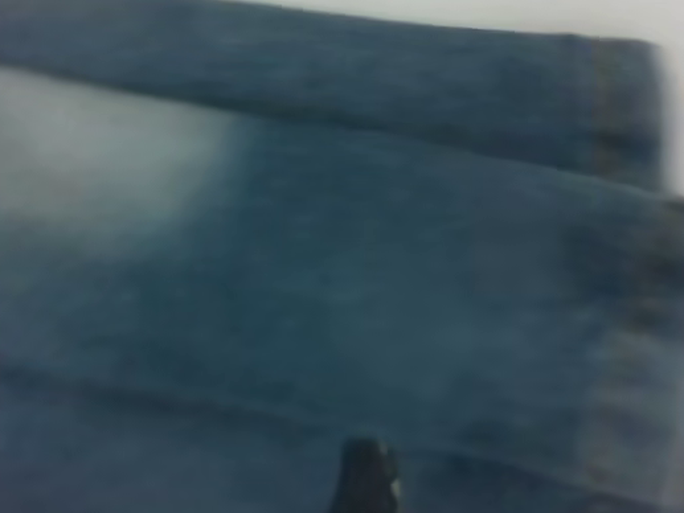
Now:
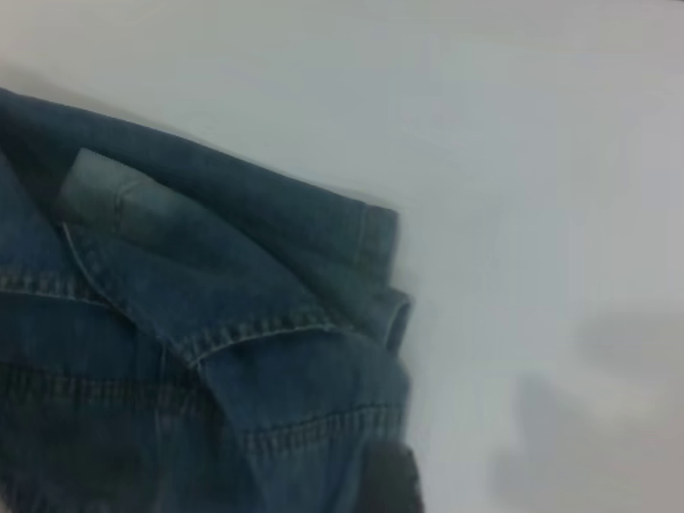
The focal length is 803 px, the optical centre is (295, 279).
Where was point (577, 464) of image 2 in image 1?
out of view
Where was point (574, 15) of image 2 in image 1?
out of view
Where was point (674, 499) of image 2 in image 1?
out of view
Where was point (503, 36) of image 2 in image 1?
out of view
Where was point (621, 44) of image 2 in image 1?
out of view
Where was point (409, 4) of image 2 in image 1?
out of view
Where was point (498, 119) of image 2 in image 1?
out of view
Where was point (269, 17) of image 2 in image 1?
out of view
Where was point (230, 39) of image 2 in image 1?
out of view
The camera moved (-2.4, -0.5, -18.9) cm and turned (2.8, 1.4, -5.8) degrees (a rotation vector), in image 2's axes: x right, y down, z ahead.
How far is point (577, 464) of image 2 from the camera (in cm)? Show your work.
Match in image 1: out of view, so can't triangulate
Depth ≈ 38.3 cm
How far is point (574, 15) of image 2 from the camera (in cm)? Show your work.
Match in image 1: out of view, so can't triangulate
Depth ≈ 41.2 cm
